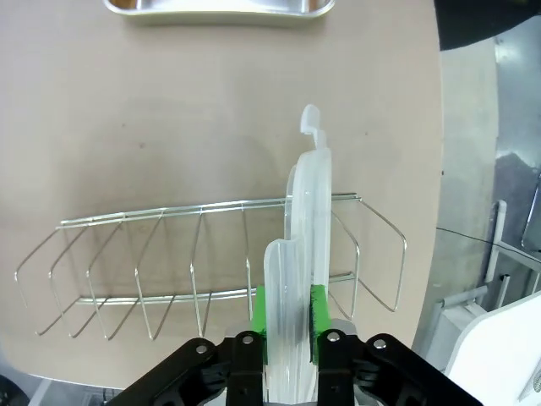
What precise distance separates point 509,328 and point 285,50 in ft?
1.841

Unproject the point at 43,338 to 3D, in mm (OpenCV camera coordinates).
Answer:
(-286, 160, 289)

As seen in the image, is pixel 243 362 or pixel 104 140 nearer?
pixel 243 362

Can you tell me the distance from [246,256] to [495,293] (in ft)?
6.164

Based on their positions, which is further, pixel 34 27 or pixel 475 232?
pixel 475 232

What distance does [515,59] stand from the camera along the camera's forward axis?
112.5cm

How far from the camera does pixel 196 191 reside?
27.2 centimetres

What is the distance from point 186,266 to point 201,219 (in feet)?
0.163

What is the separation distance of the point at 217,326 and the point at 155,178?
0.164 m

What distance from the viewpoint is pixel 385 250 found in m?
0.312

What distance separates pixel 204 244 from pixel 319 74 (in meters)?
0.190

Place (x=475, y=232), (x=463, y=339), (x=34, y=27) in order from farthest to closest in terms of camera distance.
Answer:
(x=475, y=232), (x=463, y=339), (x=34, y=27)

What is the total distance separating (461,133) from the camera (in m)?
1.187

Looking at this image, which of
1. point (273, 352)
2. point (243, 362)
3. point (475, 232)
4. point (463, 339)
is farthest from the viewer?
point (475, 232)

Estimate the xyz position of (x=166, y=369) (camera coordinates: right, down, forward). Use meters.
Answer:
(-0.032, 0.049, 0.083)

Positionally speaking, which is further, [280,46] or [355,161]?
[355,161]

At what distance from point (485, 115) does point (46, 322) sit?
5.566 ft

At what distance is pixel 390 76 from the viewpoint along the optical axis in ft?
0.879

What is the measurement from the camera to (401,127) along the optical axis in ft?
0.924

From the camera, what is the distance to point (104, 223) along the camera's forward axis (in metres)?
0.267

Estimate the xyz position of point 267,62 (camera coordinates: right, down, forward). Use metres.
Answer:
(-0.003, -0.133, 0.252)

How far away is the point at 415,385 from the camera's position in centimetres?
7.3

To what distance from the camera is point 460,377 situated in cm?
40.9
